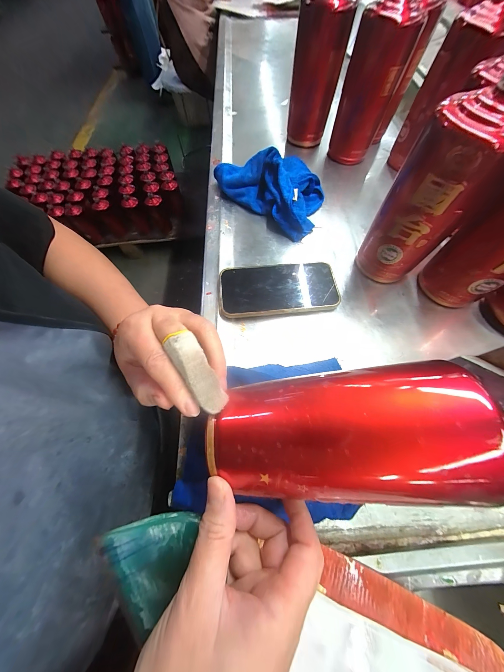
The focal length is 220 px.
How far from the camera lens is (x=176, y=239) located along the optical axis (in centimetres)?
120.0

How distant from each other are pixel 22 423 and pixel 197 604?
0.465 ft

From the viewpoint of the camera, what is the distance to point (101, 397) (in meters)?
0.175

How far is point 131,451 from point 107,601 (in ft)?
0.347

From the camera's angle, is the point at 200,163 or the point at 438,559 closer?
the point at 438,559

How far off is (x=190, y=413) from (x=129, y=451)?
9.1cm

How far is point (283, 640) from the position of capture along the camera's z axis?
0.105 meters

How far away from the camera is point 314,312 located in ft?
0.972

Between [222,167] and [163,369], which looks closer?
[163,369]

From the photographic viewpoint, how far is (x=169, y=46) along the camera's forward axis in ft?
3.384

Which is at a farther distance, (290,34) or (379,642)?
(290,34)

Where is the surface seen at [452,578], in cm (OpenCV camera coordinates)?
(16.9, 20.4, 18.3)

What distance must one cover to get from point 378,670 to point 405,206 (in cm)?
38.3

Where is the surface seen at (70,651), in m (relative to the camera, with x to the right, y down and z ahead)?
(-0.118, 0.206, 0.142)

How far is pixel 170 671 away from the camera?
9.6 centimetres

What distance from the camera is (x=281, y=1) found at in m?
0.784

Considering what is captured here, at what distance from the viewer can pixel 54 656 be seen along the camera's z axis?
0.134m

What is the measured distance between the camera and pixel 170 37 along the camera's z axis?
98.7 cm

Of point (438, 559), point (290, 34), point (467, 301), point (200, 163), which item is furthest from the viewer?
point (200, 163)

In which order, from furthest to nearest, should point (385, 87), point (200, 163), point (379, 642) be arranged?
point (200, 163), point (385, 87), point (379, 642)

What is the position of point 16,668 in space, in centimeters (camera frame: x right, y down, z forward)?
(-12.7, 18.0, 11.8)

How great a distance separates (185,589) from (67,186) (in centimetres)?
149.7

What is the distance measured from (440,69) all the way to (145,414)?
58.0 cm
